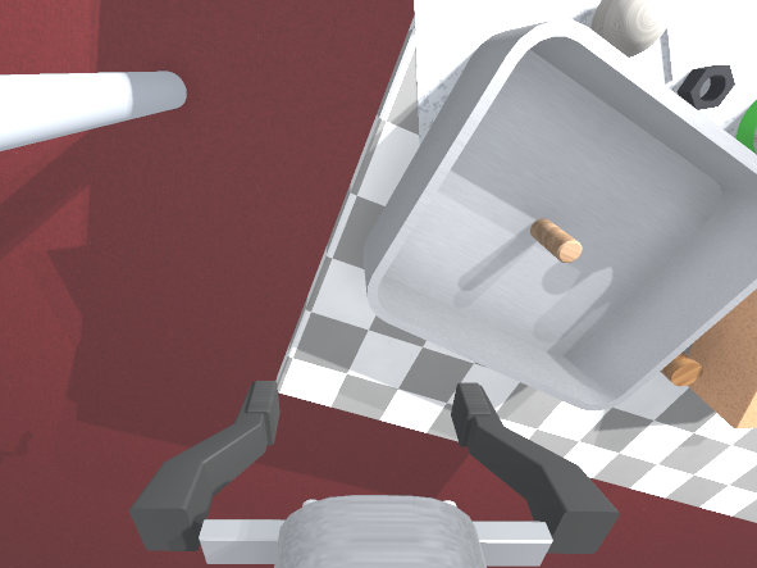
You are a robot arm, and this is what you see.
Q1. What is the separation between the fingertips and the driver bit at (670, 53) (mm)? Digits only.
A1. 324

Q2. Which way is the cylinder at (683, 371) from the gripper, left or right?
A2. right

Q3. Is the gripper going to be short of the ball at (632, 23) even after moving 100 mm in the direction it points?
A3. Yes.

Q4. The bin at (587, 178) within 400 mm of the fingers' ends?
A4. Yes.

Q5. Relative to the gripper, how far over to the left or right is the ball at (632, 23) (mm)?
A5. right 161

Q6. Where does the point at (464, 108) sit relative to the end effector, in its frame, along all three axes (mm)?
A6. right 65, up 91, forward 156

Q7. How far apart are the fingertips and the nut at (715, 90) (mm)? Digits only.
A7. 342

